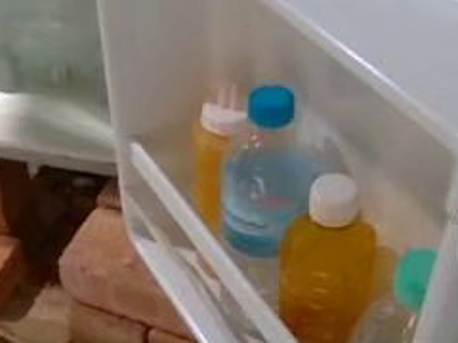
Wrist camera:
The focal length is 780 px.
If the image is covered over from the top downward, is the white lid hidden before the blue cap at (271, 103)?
No.

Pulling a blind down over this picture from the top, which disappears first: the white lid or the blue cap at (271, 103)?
The blue cap.

